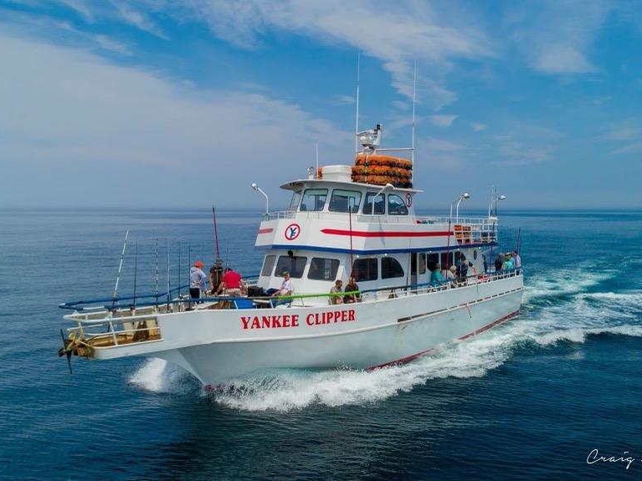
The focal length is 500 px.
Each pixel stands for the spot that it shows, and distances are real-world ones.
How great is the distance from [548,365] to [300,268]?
895 centimetres

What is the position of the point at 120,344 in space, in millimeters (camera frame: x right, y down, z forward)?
(-4314, 2232, 10767)

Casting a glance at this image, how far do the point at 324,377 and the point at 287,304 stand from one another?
2.40m

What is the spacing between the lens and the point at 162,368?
16.2 metres

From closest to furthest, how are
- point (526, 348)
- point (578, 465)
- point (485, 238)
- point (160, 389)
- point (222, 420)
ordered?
point (578, 465) < point (222, 420) < point (160, 389) < point (526, 348) < point (485, 238)

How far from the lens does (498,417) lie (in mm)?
12616

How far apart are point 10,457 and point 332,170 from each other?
11.5m

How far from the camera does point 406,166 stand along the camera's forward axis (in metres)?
17.7

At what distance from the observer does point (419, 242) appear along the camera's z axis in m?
17.2

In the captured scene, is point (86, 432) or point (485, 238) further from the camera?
point (485, 238)

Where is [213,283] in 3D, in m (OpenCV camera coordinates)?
(-3.15, 1.28, 14.69)

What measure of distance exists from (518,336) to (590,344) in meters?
2.60

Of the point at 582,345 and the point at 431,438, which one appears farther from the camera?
the point at 582,345

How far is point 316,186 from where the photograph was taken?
16304 millimetres

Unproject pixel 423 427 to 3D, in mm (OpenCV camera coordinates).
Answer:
(2510, 4582, 12117)

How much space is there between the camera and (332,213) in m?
15.8

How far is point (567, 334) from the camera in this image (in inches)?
793

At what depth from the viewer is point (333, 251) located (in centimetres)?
1488

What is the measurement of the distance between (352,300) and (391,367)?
2.93m

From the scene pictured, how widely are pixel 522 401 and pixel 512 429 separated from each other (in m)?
1.90

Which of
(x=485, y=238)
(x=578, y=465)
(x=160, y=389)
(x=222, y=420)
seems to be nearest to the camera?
(x=578, y=465)

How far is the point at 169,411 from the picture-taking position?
13072 millimetres

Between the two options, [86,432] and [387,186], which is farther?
[387,186]
